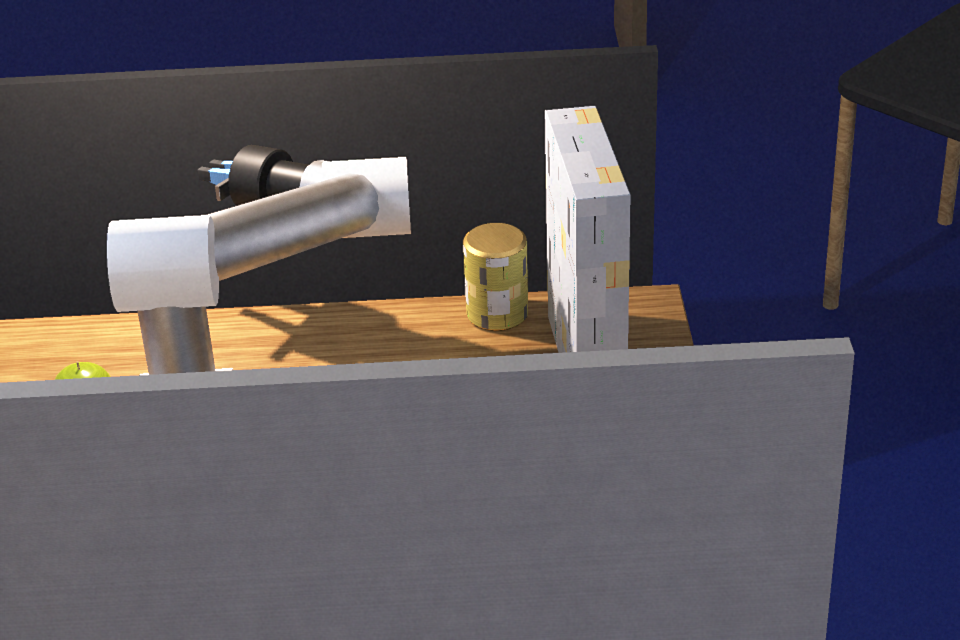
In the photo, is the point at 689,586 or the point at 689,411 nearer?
the point at 689,411

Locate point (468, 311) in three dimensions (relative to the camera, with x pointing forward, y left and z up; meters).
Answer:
(2.237, 0.014, 0.010)

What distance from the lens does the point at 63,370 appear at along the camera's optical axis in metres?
2.091

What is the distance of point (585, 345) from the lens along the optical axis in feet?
6.690

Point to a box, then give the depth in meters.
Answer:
(586,234), 1.958 meters

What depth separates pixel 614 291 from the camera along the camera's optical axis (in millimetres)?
2004

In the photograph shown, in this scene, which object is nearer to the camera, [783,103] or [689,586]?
[689,586]

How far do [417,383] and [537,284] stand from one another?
1.307 metres

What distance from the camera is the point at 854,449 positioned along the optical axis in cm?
309.1

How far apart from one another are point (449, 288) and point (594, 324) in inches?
26.41

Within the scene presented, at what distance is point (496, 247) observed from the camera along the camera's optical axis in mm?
2177

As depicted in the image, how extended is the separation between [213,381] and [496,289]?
33.28 inches

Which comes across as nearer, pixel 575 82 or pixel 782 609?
pixel 782 609

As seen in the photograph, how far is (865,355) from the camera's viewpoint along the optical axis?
3303 mm

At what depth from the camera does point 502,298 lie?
7.216 ft

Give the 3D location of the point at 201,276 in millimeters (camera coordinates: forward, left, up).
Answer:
(1746, 259, 40)

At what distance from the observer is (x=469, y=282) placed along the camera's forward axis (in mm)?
2207

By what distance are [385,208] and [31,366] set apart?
0.476 metres
